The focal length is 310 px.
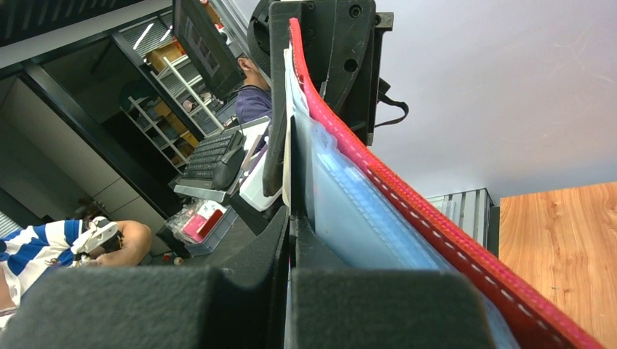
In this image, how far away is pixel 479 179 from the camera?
2.202 ft

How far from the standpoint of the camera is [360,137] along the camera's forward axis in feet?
0.69

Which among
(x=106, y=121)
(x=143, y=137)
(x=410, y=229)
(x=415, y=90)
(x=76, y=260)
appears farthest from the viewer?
(x=143, y=137)

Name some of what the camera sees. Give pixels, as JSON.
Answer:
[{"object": "pale inner leaf", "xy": [287, 156]}]

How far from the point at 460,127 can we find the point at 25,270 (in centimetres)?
113.6

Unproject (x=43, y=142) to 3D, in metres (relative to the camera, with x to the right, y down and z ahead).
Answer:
(-3.068, -0.357, 3.622)

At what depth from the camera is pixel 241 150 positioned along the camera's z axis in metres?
0.63

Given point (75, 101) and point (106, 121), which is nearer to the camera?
point (75, 101)

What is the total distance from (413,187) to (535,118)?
0.942 ft

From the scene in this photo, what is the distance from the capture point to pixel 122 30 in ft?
12.91

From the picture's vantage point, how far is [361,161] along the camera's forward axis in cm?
9.6

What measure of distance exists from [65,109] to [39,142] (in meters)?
0.56

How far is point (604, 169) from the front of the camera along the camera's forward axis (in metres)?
0.55

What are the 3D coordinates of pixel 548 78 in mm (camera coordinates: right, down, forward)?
(395, -154, 505)

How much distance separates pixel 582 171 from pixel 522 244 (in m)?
0.19

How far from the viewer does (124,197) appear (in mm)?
3894

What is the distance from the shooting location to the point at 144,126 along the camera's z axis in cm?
464.2

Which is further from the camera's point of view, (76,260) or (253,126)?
(76,260)
